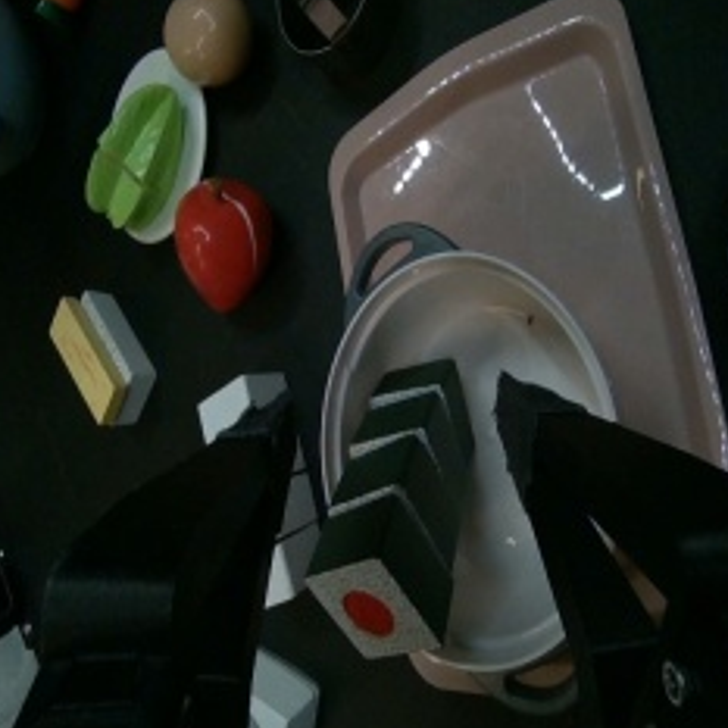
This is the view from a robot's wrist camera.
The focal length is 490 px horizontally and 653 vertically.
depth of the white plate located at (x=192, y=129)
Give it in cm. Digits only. 32.6
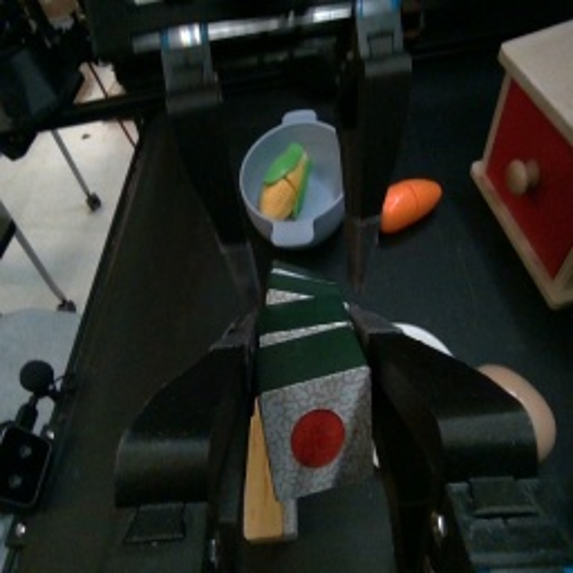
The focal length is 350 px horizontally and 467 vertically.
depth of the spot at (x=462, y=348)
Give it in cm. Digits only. 32.3
